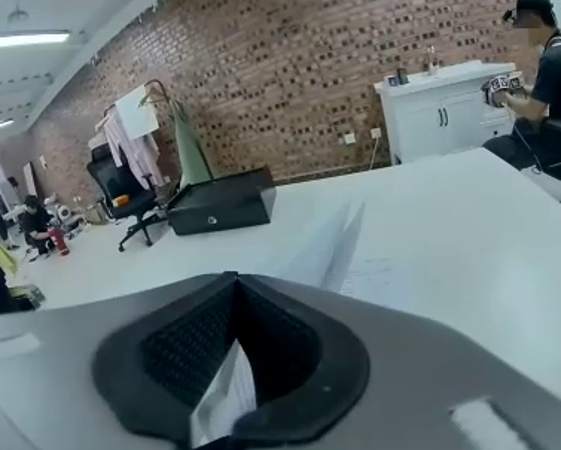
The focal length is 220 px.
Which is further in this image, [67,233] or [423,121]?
[67,233]

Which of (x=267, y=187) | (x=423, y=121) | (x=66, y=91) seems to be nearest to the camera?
(x=267, y=187)

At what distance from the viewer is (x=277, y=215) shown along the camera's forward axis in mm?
498

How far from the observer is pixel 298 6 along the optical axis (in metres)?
1.363

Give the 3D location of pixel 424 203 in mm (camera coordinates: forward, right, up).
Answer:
(386, 261, 27)

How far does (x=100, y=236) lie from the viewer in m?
2.683

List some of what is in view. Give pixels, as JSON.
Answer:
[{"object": "thin page", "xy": [218, 400]}]

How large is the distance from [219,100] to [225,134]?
38.6 cm

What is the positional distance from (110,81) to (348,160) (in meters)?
3.210

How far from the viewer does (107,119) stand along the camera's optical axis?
184.7 cm

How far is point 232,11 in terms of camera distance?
143.6 centimetres

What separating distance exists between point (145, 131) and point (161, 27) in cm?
122.5

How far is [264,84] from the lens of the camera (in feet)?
6.063

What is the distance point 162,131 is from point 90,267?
186.9cm

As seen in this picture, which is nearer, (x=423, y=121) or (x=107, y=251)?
(x=423, y=121)

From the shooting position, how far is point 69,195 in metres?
3.877

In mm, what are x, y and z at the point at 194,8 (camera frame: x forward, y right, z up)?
(1433, -792, 2115)

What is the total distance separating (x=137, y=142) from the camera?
2109 millimetres
